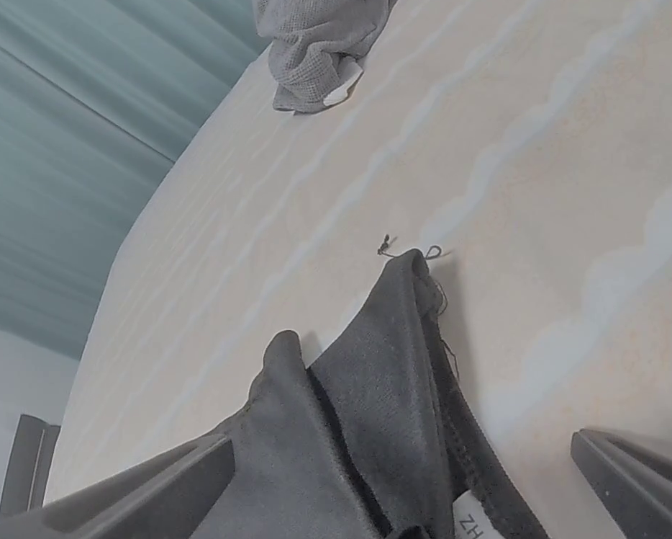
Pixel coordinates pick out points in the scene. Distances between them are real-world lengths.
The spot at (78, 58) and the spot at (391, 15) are 150.0 cm apart.
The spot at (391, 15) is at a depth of 33.9 cm.
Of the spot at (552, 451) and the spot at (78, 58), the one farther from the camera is the spot at (78, 58).
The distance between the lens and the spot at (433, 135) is 18.4 cm.
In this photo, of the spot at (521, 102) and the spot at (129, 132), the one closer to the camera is the spot at (521, 102).
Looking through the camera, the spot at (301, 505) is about 12.4 cm away.
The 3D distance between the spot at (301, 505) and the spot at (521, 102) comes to 19.0 cm.
